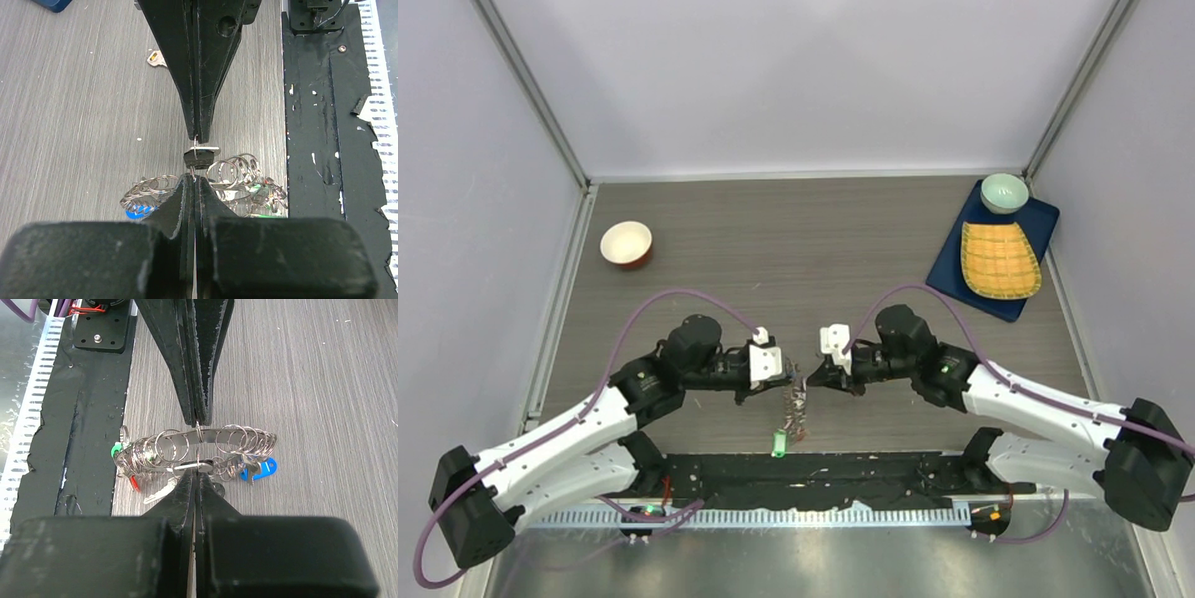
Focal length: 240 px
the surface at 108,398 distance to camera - 31 centimeters
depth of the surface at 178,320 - 10 centimeters
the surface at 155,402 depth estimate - 32 centimeters
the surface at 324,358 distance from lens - 36 centimeters
